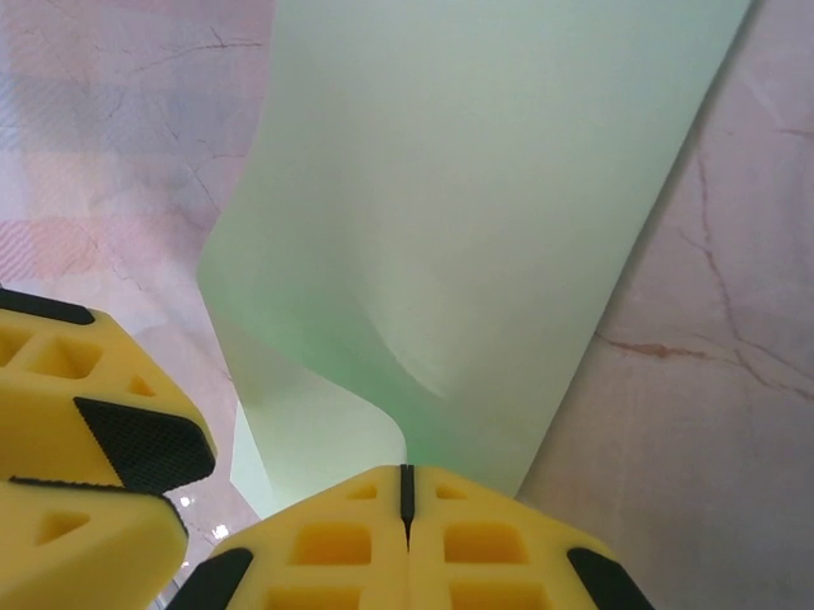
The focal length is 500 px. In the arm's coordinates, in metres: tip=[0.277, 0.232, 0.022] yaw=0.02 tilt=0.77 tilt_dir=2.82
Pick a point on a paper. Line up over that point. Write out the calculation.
Paper: pixel (462, 159)
Going straight down, the gripper lands at: (450, 467)
Offset right in the image ≈ 0.003 m
Offset up in the image ≈ 0.061 m
Image right, in the arm's axes = (cos(yaw), sin(yaw)) = (cos(0.02), sin(0.02)) = (1.000, 0.020)
Image up, in the arm's axes = (-sin(yaw), cos(yaw)) = (-0.020, 1.000)
Move = offset right * image right + offset up * image up = 0.003 * (1.000, 0.020) + 0.061 * (-0.020, 1.000) = (0.002, 0.061) m
New position = tip + move = (0.277, 0.232) + (0.002, 0.061) = (0.279, 0.293) m
Distance to move = sqrt(0.002^2 + 0.061^2) = 0.061 m
Lined up before moving (within 0.02 m)? 0.061 >= 0.02, so no
